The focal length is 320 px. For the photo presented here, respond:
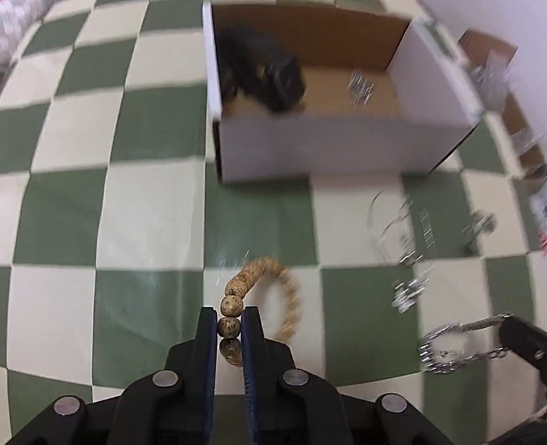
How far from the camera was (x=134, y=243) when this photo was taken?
197mm

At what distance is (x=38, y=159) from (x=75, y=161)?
0.128 ft

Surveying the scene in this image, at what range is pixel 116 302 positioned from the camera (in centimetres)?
18.2

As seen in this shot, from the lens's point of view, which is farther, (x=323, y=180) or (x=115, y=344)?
(x=323, y=180)

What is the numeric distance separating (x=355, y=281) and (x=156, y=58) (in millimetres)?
257

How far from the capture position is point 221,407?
6.71 inches

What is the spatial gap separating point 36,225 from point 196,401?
0.207 meters

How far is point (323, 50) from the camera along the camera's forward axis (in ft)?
0.805

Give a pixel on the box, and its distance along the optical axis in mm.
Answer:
[334,150], 198 mm

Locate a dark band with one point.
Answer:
(266,70)

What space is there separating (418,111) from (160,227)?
0.235 metres

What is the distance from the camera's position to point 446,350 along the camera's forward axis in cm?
20.0

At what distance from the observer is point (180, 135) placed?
0.229 m

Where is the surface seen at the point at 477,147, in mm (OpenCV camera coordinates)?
(211, -76, 271)

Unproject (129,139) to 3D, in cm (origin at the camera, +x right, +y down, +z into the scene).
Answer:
(-10.9, -6.5, 22.3)

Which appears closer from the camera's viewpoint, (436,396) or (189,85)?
(436,396)

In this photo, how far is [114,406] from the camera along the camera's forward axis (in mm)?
61

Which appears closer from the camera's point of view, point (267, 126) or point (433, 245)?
point (267, 126)

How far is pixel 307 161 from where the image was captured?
0.683ft

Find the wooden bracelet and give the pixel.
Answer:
(279, 291)
